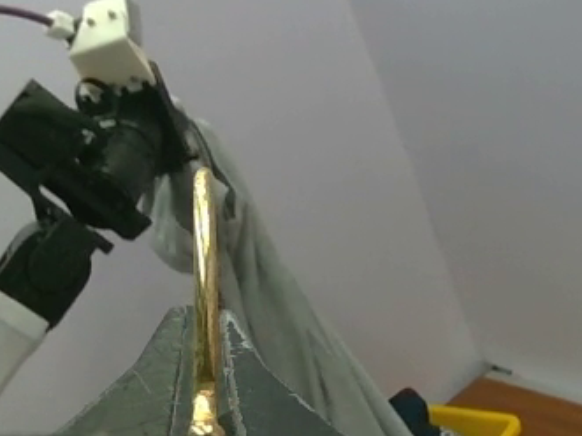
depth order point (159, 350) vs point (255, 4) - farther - point (255, 4)
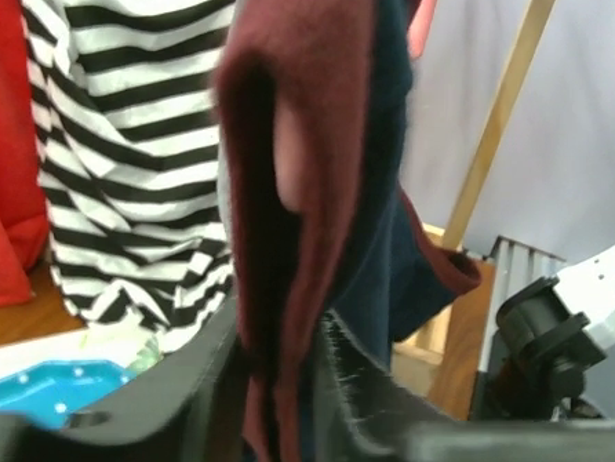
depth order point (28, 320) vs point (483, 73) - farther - point (483, 73)
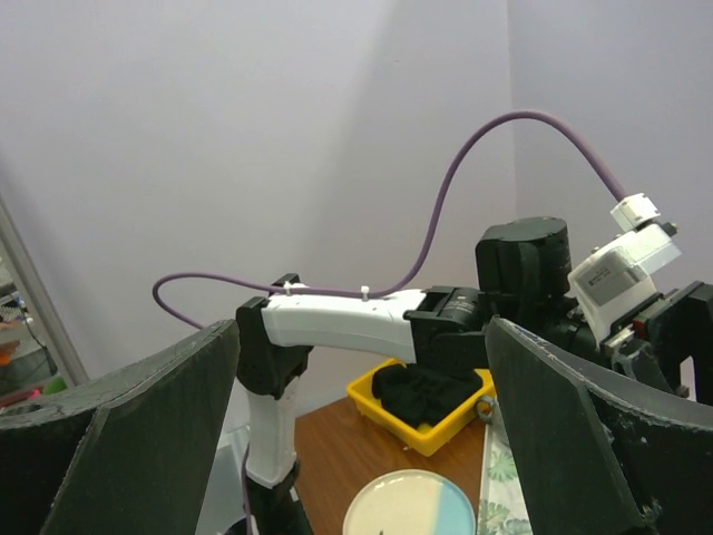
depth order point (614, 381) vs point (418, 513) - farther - point (418, 513)
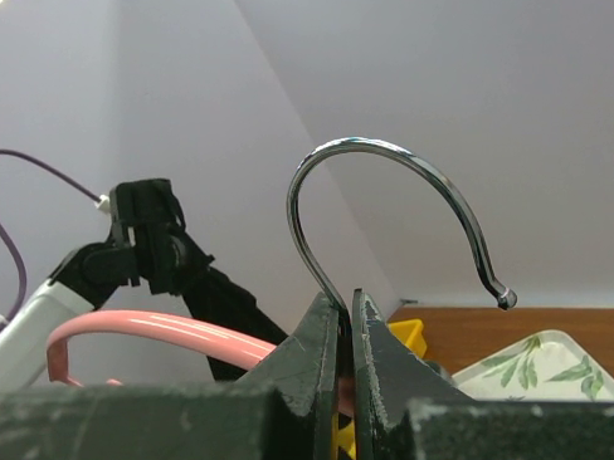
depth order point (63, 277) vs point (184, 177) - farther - point (184, 177)
